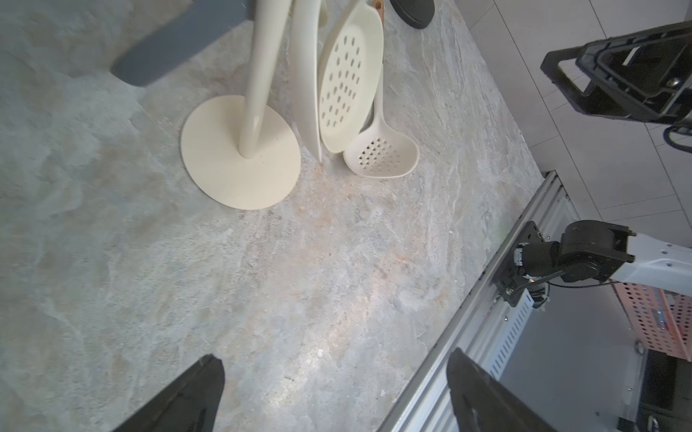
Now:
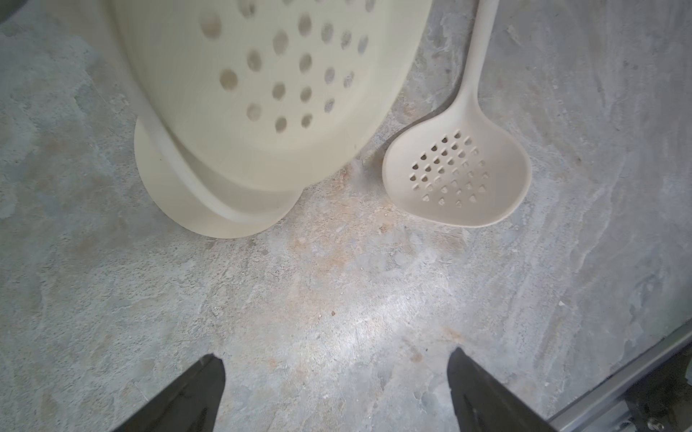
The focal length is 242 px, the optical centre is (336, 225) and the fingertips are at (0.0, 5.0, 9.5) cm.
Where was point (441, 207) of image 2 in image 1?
[380, 174]
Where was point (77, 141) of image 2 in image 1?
[133, 149]
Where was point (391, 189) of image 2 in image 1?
[352, 168]
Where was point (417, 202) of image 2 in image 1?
[366, 177]
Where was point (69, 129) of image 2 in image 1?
[126, 141]
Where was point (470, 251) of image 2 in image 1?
[399, 206]
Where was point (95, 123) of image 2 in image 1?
[147, 137]
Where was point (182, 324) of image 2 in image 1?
[228, 276]
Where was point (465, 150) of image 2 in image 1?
[384, 146]
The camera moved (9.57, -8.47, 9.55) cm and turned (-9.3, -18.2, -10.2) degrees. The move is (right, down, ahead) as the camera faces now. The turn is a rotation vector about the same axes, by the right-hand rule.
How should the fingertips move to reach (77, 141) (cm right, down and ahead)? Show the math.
Match in image 1: (133, 149)
Lens distortion: small
Corrected for the turn = (133, 149) rotated by (9.3, 18.2, 10.2) degrees = (247, 96)
Disparity in x = 247 - 77 = 170 px
Pixels from centre = 247 - 336 = -89 px
Depth = (focal length · move right - pixels from centre · move ahead) / disparity = (242 · 9.57 - (-89) · 9.55) / 170 = (2315.94 - (-849.95)) / 170 = 3165.89 / 170 = 18.6 cm
Right of the camera ≈ -19.9 cm
Down from the camera ≈ -6.2 cm
Offset = (right, down, depth) - fingertips = (-19.9, -6.2, 18.6) - (0.0, 5.0, 9.5) = (-19.9, -11.2, 9.1) cm
Between the fingers? no
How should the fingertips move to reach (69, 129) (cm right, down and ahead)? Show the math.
Match in image 1: (126, 141)
Lens distortion: small
Corrected for the turn = (126, 141) rotated by (9.3, 18.2, 10.2) degrees = (242, 88)
Disparity in x = 242 - 69 = 173 px
Pixels from centre = 242 - 336 = -94 px
Depth = (focal length · move right - pixels from centre · move ahead) / disparity = (242 · 9.57 - (-94) · 9.55) / 173 = (2315.94 - (-897.7)) / 173 = 3213.64 / 173 = 18.6 cm
Right of the camera ≈ -20.5 cm
Down from the camera ≈ -7.0 cm
Offset = (right, down, depth) - fingertips = (-20.5, -7.0, 18.6) - (0.0, 5.0, 9.5) = (-20.5, -12.0, 9.1) cm
Between the fingers? no
